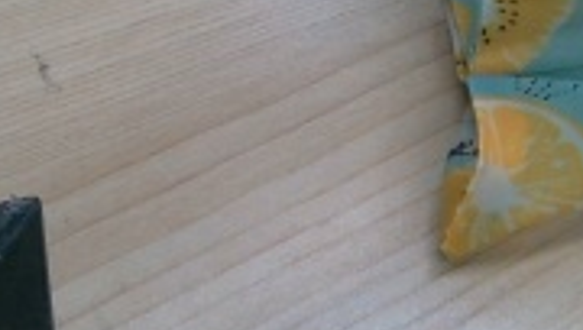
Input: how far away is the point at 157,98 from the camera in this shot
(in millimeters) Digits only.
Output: 185
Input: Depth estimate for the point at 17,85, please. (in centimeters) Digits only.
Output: 18.6
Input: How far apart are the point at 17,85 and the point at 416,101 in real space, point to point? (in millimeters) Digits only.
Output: 106
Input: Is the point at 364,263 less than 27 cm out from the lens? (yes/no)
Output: yes
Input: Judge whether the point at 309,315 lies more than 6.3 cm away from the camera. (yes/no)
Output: yes
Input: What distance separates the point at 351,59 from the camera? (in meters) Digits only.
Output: 0.196
